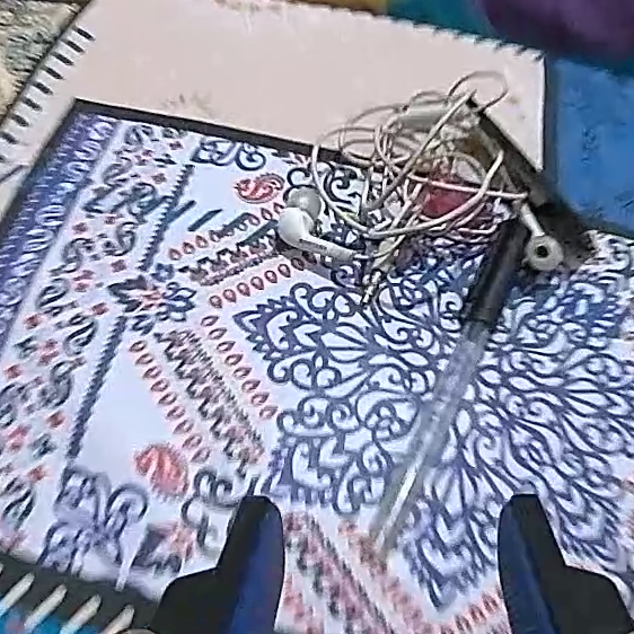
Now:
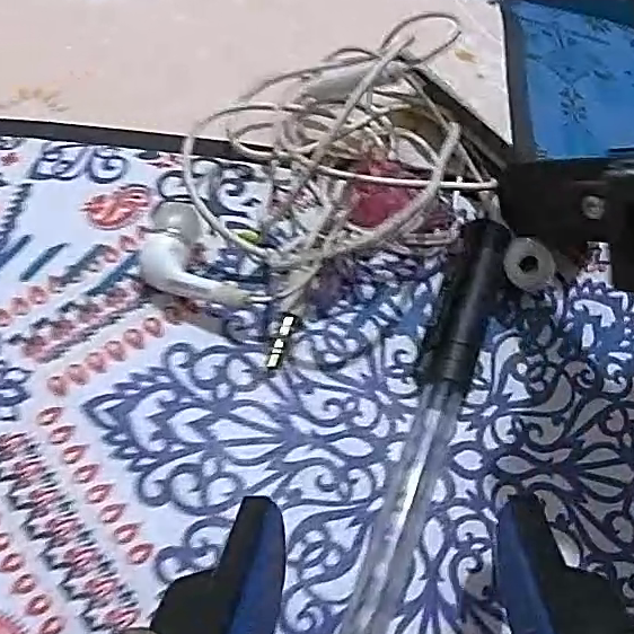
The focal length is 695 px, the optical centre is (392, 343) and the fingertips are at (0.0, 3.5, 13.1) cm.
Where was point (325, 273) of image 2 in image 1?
[403, 246]
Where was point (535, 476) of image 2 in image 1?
[535, 393]
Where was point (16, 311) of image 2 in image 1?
[185, 251]
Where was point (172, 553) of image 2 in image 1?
[289, 413]
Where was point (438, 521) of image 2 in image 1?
[467, 412]
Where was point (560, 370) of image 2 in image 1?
[559, 327]
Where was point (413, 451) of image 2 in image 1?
[454, 366]
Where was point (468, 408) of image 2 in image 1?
[493, 343]
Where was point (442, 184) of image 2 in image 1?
[488, 193]
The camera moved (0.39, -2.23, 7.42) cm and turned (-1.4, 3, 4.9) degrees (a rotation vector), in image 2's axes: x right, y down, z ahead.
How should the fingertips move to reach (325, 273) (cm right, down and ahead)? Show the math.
Match in image 1: (403, 246)
Lens distortion: small
Without the rotation = (403, 246) rotated by (1.4, -3, -4.9) degrees = (358, 230)
Parallax in y = 230 - 273 = -43 px
Pixels from centre = 230 - 343 = -113 px
Depth = (focal length * move down - pixels from centre * move ahead) / parallax = (695 * (-2.23) - (-113) * 7.42) / (-43) = (-1549.85 - (-838.46)) / (-43) = -711.39 / (-43) = 16.5 cm
Right of the camera = (x - centre x) * depth / focal length = (325 - 392) * 16.5 / 695 = -1.6 cm
Down from the camera = (y - centre y) * depth / focal length = (273 - 343) * 16.5 / 695 = -1.7 cm
Offset = (right, down, depth) - fingertips = (-1.6, -1.7, 16.5) - (0.0, 3.5, 13.1) = (-1.6, -5.2, 3.4) cm
Between the fingers? no
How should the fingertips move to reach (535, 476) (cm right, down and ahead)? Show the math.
Match in image 1: (535, 393)
Lens distortion: small
Without the rotation = (535, 393) rotated by (1.4, -3, -4.9) degrees = (500, 365)
Parallax in y = 365 - 476 = -111 px
Pixels from centre = 365 - 343 = 22 px
Depth = (focal length * move down - pixels from centre * move ahead) / parallax = (695 * (-2.23) - 22 * 7.42) / (-111) = (-1549.85 - 163.24) / (-111) = -1713.09 / (-111) = 15.4 cm
Right of the camera = (x - centre x) * depth / focal length = (535 - 392) * 15.4 / 695 = 3.2 cm
Down from the camera = (y - centre y) * depth / focal length = (476 - 343) * 15.4 / 695 = 2.9 cm
Offset = (right, down, depth) - fingertips = (3.2, 2.9, 15.4) - (0.0, 3.5, 13.1) = (3.2, -0.6, 2.3) cm
Between the fingers? no
